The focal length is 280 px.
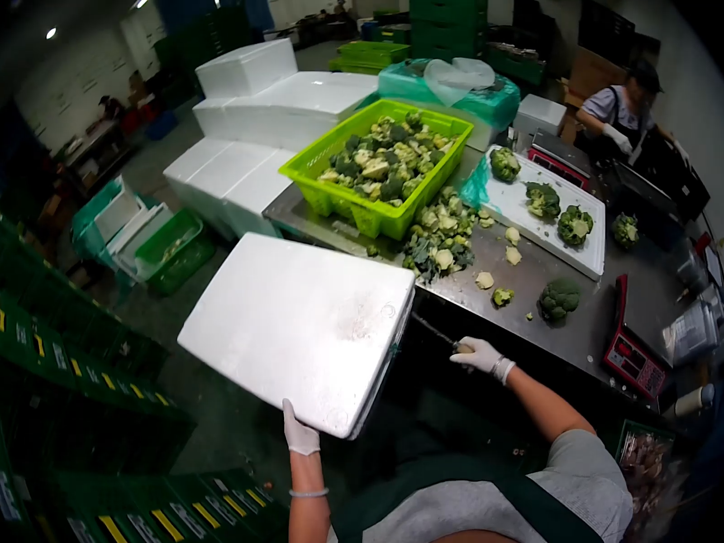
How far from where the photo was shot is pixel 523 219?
802 millimetres

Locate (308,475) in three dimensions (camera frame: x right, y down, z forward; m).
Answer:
(-0.089, 0.358, 0.387)

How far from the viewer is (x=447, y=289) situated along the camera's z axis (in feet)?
2.31

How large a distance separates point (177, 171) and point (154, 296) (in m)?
0.94

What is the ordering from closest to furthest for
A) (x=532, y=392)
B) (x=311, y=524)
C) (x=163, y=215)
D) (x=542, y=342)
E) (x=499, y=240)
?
(x=311, y=524) → (x=532, y=392) → (x=542, y=342) → (x=499, y=240) → (x=163, y=215)

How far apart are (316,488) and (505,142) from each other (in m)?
1.56

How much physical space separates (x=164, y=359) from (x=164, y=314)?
1.170 feet

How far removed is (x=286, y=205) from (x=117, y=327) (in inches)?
50.35

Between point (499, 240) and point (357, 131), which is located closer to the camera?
point (499, 240)

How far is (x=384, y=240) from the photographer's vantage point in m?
0.80

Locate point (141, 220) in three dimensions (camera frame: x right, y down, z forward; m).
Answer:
(-1.685, -0.409, 1.631)

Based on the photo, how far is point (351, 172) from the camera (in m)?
0.82

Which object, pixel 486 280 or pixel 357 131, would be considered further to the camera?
pixel 357 131

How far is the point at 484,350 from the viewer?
521 mm

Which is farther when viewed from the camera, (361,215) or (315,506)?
(361,215)

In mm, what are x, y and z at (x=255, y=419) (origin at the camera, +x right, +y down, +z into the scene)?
(-568, 804, 1277)

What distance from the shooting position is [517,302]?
2.205 feet

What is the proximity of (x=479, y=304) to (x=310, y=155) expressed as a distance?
2.247ft

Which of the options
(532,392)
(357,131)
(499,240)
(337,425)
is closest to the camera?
(532,392)

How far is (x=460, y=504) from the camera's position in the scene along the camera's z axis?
0.19m

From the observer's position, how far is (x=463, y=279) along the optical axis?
71.9cm

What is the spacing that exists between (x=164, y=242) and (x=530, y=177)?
2514 millimetres

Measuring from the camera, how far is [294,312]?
647 mm
